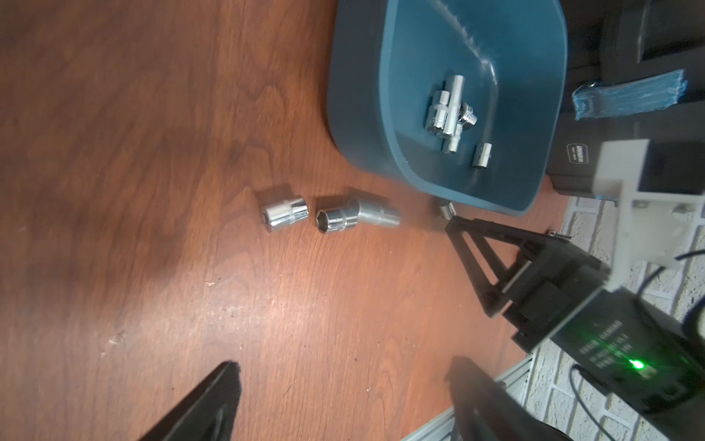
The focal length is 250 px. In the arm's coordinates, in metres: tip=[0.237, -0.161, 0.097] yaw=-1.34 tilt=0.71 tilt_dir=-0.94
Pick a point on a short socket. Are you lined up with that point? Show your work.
Short socket: pixel (282, 213)
Where the gripper would land, going straight down: (265, 282)
Gap right in the image ≈ 0.007 m
Gap up in the image ≈ 0.044 m
Image right, in the arm's axes = (cos(yaw), sin(yaw)) = (cos(-1.34), sin(-1.34)) = (0.229, -0.973)
Image up, in the arm's axes = (-sin(yaw), cos(yaw)) = (0.973, 0.229)
Move = gap right × image right + gap up × image up = 0.007 × (0.229, -0.973) + 0.044 × (0.973, 0.229) = (0.044, 0.003) m
Target = tip + move = (0.237, -0.161) + (0.044, 0.003) = (0.281, -0.158) m
Length of the move = √(0.044² + 0.003²) = 0.044 m
Lined up (within 0.02 m)? 0.044 ≥ 0.02, so no
